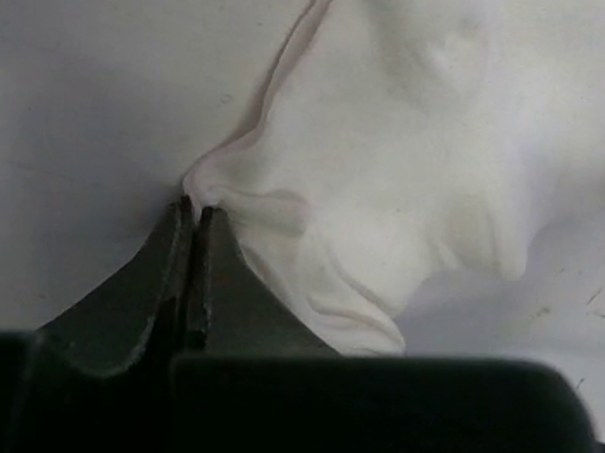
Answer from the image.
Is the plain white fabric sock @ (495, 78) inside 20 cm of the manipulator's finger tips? yes
